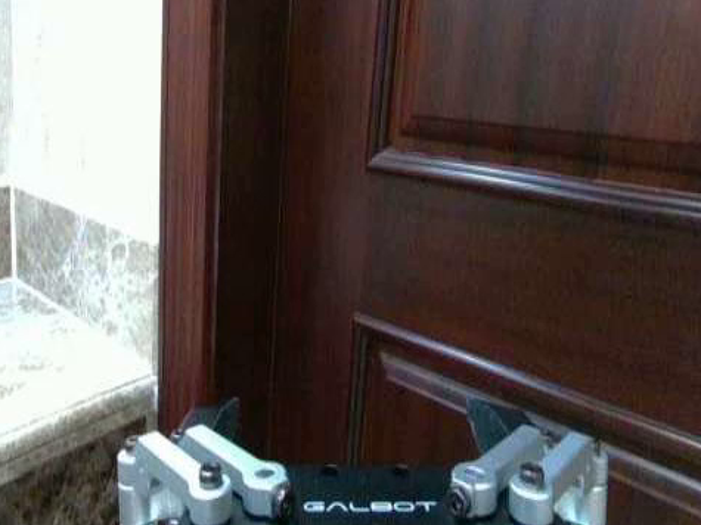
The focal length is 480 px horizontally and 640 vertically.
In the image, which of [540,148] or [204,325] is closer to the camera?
[540,148]

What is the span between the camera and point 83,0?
2.024 feet

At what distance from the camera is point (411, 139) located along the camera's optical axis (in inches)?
19.02

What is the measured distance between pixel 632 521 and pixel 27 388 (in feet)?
1.911

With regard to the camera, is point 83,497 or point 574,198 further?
point 83,497

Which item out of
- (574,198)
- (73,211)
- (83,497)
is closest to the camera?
(574,198)

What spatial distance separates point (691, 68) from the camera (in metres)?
0.361

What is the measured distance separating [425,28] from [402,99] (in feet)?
0.179

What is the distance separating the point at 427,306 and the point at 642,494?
0.696 feet

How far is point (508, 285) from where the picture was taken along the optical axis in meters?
0.442

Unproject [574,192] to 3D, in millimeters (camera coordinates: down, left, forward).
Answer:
(-44, -187, 408)

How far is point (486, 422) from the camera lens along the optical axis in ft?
0.560

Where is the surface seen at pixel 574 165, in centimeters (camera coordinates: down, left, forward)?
(-6.1, -18.7, 40.8)

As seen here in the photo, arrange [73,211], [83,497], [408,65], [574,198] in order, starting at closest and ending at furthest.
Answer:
[574,198]
[408,65]
[83,497]
[73,211]

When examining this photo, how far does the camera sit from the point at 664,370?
1.262ft

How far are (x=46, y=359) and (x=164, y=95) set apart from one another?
27.5cm

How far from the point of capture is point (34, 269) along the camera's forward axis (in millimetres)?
693

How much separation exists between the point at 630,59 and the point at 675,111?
0.044m

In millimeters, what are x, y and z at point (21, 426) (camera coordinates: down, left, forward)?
(116, 310, 438)

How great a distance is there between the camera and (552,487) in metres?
0.131

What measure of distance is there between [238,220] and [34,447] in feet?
0.844

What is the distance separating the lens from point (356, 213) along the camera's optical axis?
0.519m

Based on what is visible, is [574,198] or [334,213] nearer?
[574,198]
